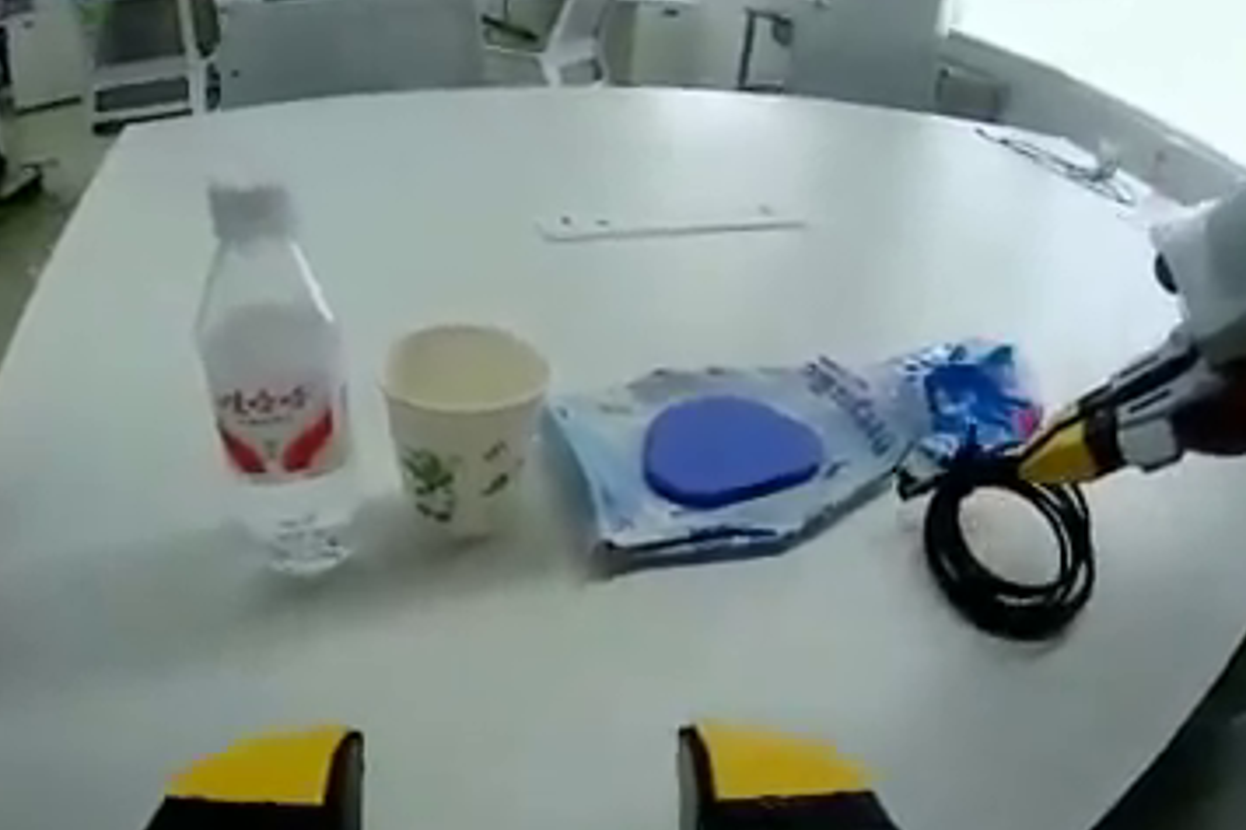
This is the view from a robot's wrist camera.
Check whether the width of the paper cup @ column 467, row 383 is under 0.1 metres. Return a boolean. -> True
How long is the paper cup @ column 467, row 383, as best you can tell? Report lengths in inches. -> Estimated 3.5 inches.
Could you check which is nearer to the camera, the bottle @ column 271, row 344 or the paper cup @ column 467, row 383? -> The closer one is the bottle.
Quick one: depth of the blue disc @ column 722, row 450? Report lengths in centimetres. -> About 38.4 centimetres from the camera.
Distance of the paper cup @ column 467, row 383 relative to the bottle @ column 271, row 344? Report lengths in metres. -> Around 0.110 metres.
